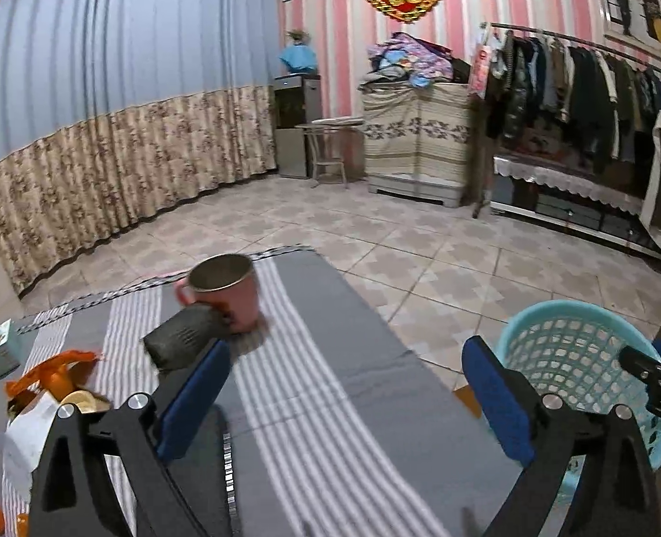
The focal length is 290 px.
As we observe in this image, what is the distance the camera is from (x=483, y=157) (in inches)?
70.94

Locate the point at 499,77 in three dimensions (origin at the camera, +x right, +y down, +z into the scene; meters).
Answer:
(1.010, -1.152, 1.283)

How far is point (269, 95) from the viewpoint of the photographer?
101.28 inches

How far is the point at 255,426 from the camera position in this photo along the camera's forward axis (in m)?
0.215

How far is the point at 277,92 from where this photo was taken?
8.092ft

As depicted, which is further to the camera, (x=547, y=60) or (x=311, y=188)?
(x=311, y=188)

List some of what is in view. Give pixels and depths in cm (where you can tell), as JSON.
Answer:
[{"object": "white wrapper", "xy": [25, 442]}, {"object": "pink mug", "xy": [225, 290], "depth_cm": 27.0}, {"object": "tiled floor", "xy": [392, 242], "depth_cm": 152.6}, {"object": "striped cloth", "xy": [325, 385], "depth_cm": 25.0}, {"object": "curtain", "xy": [105, 146], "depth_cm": 156.8}]

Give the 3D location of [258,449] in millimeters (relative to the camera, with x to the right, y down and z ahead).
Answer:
(-58, 143, 197)

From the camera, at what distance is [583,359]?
27.4 centimetres

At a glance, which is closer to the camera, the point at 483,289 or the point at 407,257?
the point at 483,289

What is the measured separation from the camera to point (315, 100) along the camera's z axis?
248.1 centimetres

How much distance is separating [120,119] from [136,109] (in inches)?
6.18

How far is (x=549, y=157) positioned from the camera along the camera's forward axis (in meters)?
1.609

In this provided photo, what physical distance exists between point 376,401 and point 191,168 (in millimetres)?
2622

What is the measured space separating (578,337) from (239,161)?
287.8 cm

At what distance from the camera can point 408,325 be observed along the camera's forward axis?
98.5 centimetres

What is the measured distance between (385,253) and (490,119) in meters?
1.275

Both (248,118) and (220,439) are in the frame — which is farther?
(248,118)
